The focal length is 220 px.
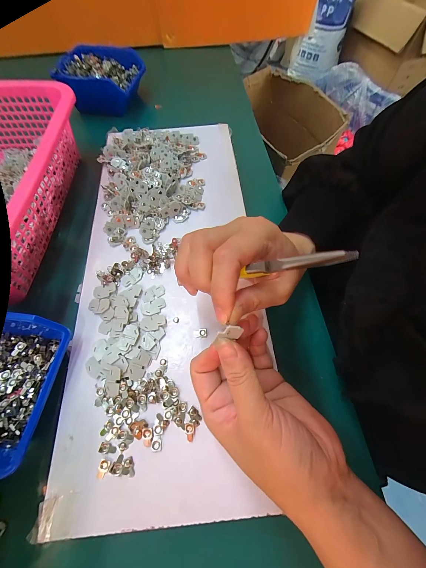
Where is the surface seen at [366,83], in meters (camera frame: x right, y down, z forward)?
(0.720, -0.943, 1.032)

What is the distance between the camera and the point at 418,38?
1341 mm

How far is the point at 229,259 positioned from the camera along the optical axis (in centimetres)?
13.7

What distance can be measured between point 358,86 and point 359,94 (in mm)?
32

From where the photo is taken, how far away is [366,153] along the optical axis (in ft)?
0.791

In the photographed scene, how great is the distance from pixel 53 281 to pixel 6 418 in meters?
0.170

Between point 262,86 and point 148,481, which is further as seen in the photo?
point 262,86

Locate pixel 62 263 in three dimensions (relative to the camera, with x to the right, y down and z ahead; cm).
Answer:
(-22.9, -3.1, 33.4)

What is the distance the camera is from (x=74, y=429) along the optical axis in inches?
7.77

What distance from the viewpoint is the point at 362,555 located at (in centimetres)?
12.2

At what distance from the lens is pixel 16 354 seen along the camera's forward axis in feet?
0.734

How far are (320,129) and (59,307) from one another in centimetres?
103.6

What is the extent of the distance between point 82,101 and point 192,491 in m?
0.607

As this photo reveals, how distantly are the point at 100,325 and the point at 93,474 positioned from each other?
127mm

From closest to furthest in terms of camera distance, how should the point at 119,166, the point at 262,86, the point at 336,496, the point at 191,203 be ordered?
the point at 336,496 → the point at 191,203 → the point at 119,166 → the point at 262,86

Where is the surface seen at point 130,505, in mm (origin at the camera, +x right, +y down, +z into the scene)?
(-64, 173, 171)

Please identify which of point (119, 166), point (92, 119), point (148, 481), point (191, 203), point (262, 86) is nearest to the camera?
point (148, 481)

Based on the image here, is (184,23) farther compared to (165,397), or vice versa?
(184,23)

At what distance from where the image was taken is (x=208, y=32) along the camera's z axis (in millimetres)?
489

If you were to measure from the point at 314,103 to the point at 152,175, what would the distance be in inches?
32.60

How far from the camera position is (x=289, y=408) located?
0.546 ft

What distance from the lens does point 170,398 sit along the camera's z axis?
20.4cm

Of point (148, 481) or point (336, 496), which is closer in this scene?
point (336, 496)
